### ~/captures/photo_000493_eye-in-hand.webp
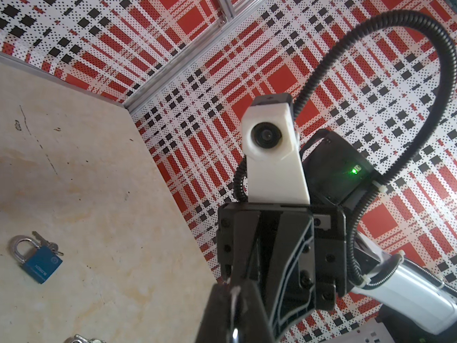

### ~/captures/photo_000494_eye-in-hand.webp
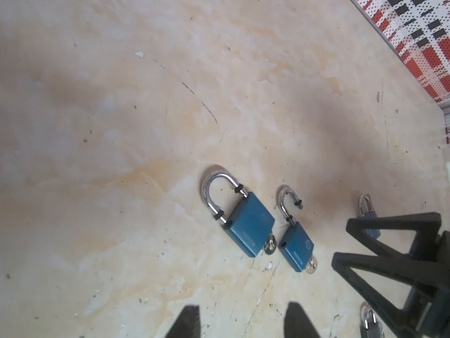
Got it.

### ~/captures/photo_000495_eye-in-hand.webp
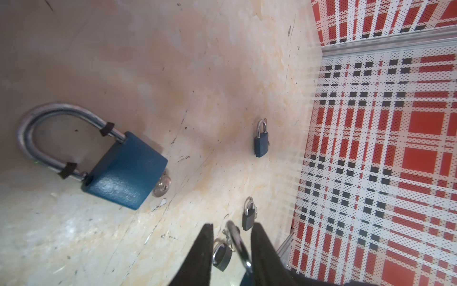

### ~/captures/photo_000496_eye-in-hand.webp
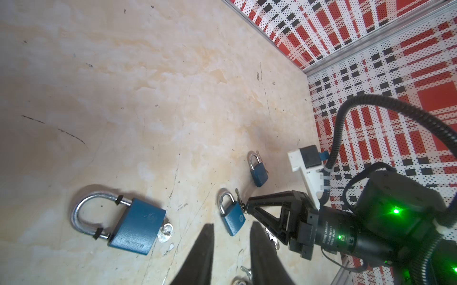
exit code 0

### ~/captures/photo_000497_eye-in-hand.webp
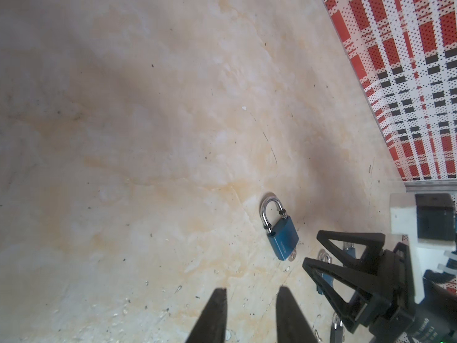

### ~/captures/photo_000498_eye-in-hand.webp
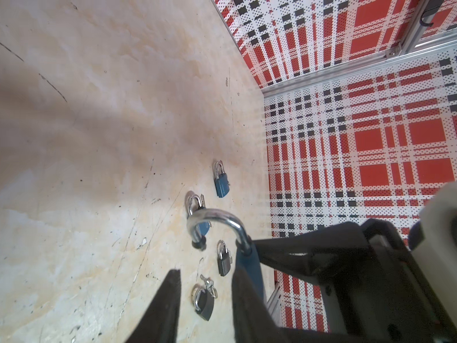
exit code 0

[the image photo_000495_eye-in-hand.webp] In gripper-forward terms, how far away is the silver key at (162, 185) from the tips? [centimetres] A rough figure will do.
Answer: ~6 cm.
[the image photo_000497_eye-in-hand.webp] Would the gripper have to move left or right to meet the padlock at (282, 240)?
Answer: Right.
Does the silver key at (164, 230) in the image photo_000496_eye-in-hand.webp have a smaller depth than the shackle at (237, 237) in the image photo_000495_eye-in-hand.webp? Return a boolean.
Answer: False
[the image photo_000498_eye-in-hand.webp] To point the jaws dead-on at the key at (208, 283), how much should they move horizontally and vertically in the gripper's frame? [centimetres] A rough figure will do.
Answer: Right 1 cm and down 21 cm.
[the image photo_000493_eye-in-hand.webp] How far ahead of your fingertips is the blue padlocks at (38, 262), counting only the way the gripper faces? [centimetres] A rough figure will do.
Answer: ~17 cm.
